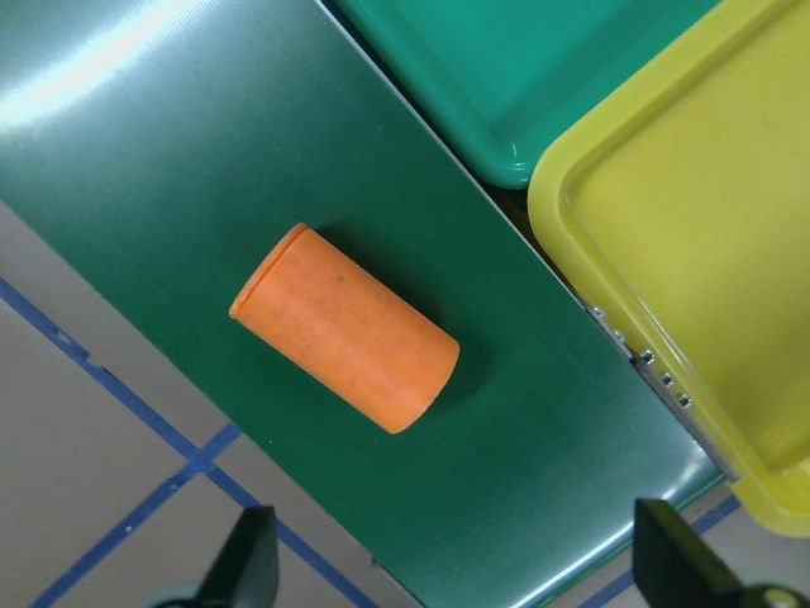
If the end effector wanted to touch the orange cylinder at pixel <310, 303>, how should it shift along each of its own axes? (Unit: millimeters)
Move the gripper 48 mm to the left, 51 mm up and 63 mm forward.
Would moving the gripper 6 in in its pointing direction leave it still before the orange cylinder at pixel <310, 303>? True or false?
false
